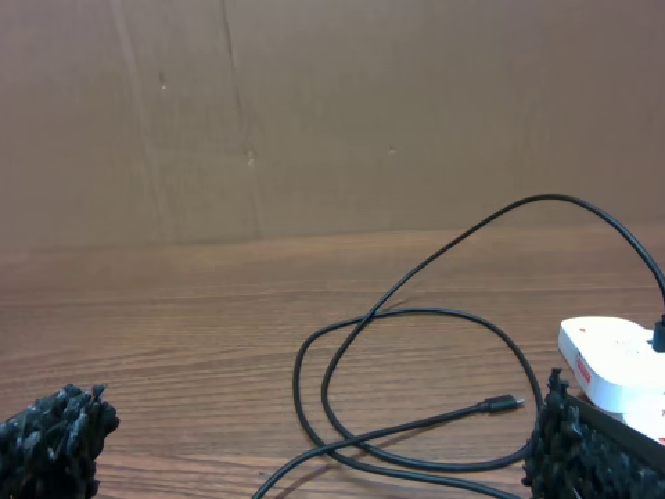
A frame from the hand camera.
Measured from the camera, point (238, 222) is 65.3 cm away.
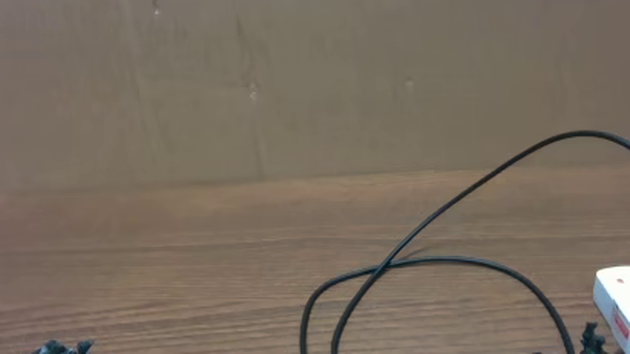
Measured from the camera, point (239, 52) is 60.6 cm away.
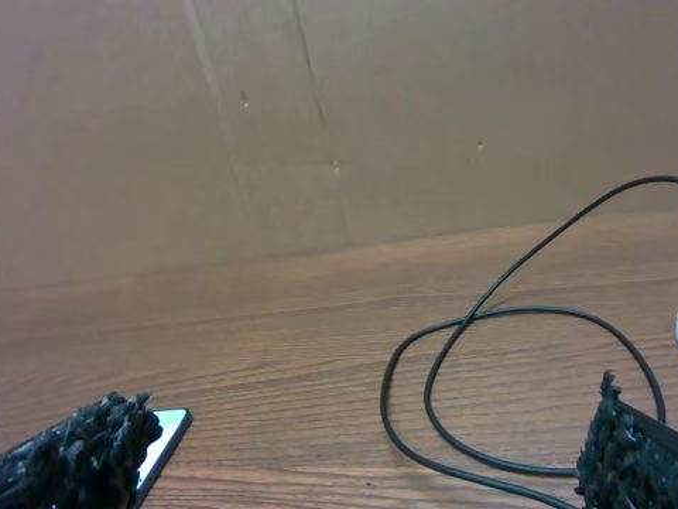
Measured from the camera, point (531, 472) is 27.6 cm away.
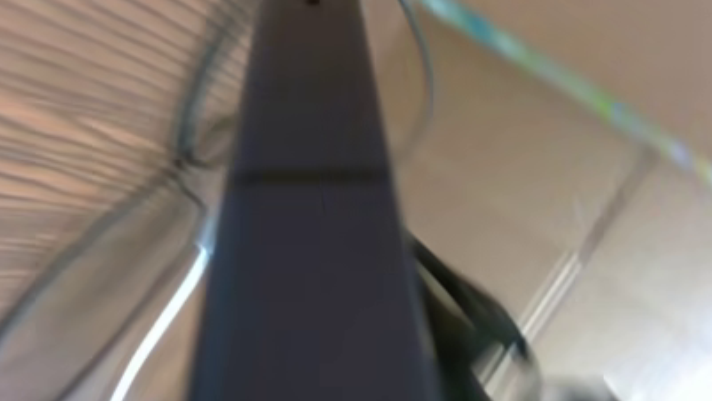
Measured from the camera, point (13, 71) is 20.7 cm away.
